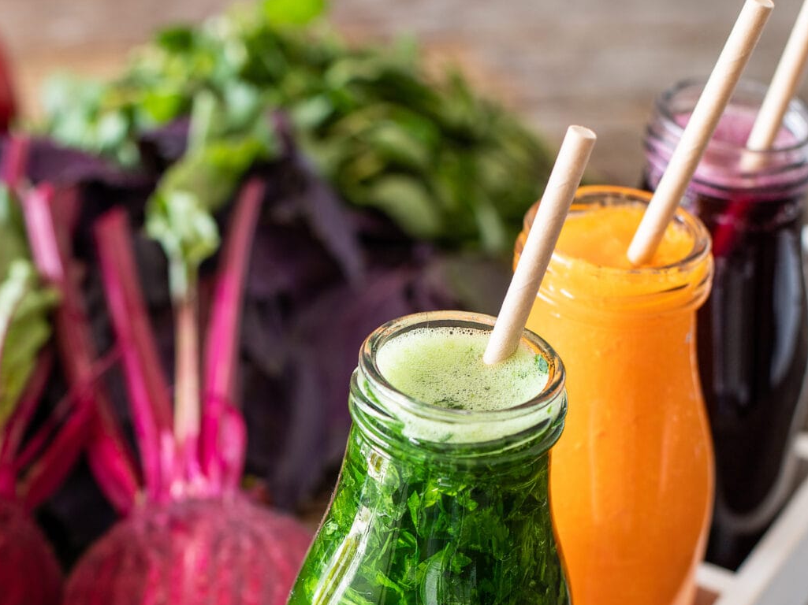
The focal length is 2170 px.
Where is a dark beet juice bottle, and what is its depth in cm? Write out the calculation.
Position in the image: (749, 304)
Edge pixels: (740, 562), (745, 87)
Apparent span = √((745 - 740)² + (562 - 87)²) = 475 px
Actual span ≈ 12.8 cm
Distance from the camera = focal length × actual span / apparent span = 2170 × 12.8 / 475 = 58.5 cm
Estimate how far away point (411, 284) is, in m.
0.758
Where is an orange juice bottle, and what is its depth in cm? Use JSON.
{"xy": [630, 442], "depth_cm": 52.0}
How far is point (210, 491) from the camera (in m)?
0.654
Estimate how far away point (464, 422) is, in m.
0.447
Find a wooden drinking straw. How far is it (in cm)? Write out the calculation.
Position in the image: (541, 245)
Edge pixels: (495, 363), (582, 128)
Apparent span = √((582 - 495)² + (363 - 128)²) = 251 px
Actual span ≈ 5.1 cm
Distance from the camera = focal length × actual span / apparent span = 2170 × 5.1 / 251 = 44.1 cm
